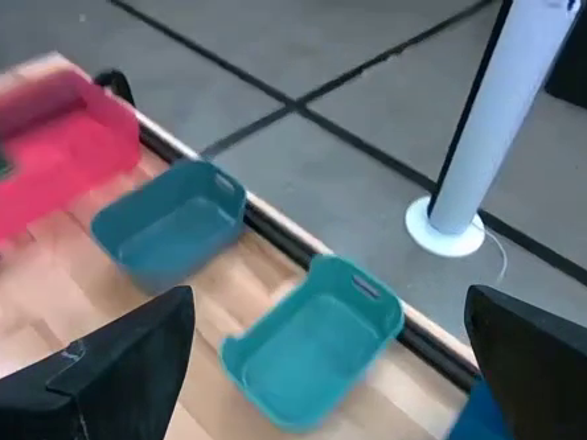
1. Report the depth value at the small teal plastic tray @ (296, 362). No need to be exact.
Around 0.41 metres
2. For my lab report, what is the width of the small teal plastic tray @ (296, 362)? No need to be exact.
Around 0.10 metres
